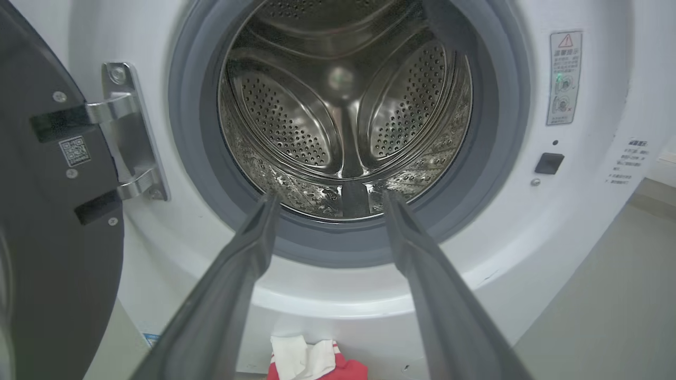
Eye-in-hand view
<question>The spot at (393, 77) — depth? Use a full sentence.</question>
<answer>The spot at (393, 77) is at a depth of 599 millimetres.</answer>
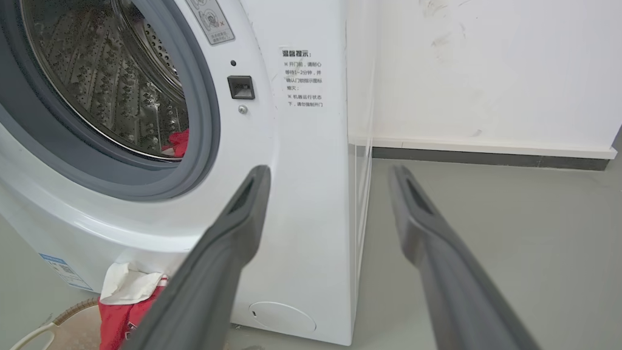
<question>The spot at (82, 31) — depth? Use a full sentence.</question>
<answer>The spot at (82, 31) is at a depth of 530 millimetres.</answer>
